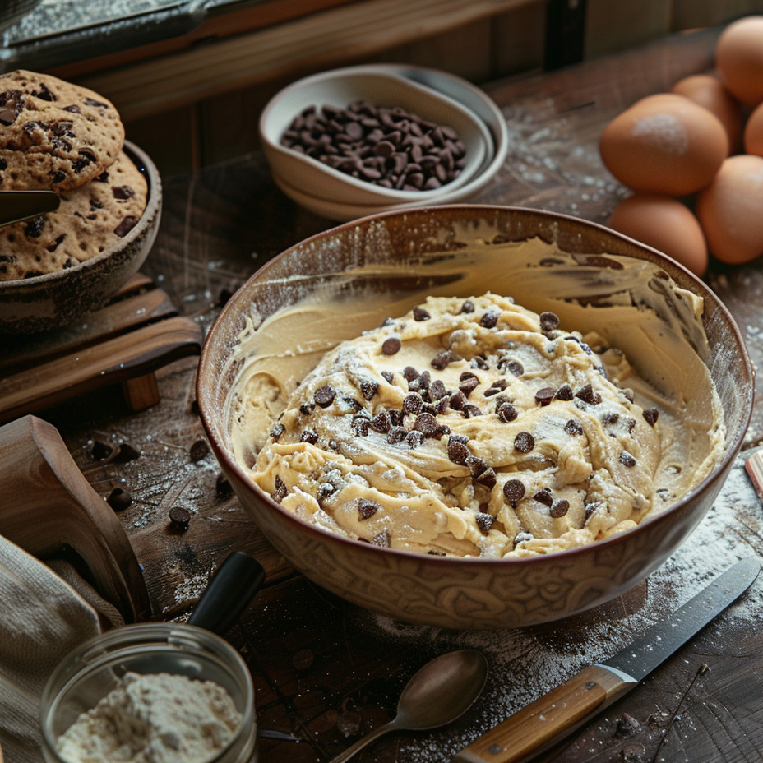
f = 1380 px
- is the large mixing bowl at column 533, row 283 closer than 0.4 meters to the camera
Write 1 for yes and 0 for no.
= 0
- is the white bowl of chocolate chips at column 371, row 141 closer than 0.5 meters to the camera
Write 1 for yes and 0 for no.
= 0
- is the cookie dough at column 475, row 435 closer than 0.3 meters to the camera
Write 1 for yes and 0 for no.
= 0
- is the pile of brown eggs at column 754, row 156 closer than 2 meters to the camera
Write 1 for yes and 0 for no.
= 1
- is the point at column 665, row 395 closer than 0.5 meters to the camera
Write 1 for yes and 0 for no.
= 0
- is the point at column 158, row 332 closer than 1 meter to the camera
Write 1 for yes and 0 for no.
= 1
